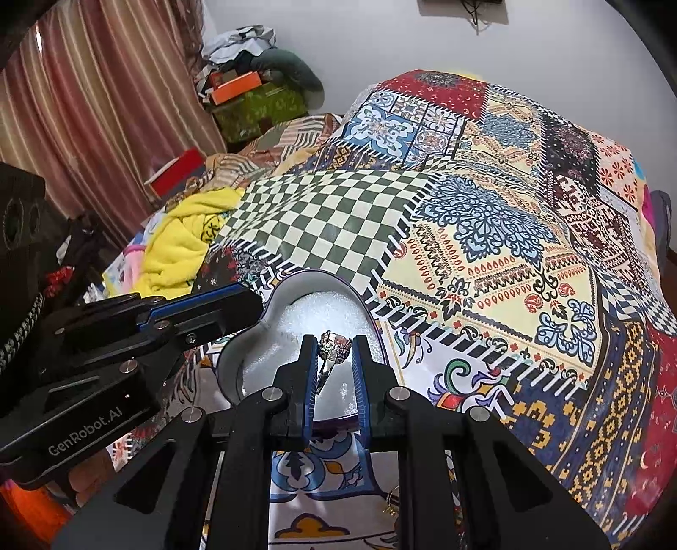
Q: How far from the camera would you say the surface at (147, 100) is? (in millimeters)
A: About 1039 mm.
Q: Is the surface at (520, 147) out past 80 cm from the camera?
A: No.
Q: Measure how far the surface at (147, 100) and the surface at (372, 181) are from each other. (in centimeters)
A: About 177 cm.
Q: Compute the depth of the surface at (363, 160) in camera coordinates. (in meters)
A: About 0.41 m.
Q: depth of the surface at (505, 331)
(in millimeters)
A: About 130 mm.
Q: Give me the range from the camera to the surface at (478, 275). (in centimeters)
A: About 15 cm.
